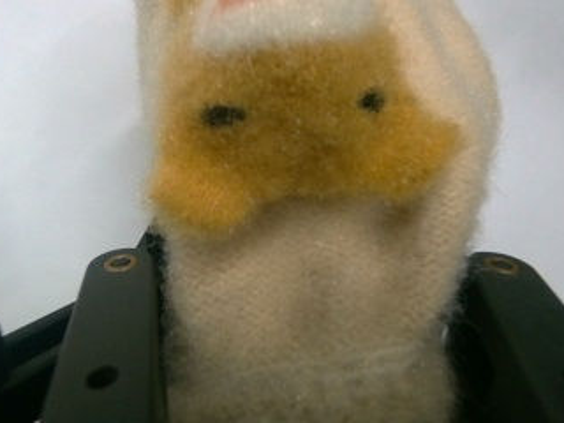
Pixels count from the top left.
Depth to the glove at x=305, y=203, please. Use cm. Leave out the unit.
6.8
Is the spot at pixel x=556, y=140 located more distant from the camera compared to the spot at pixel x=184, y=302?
yes
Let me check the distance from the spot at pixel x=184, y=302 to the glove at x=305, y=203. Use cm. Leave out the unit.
2.8
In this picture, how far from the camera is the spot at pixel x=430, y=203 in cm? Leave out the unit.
6.9
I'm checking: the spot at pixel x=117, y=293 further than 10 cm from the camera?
no
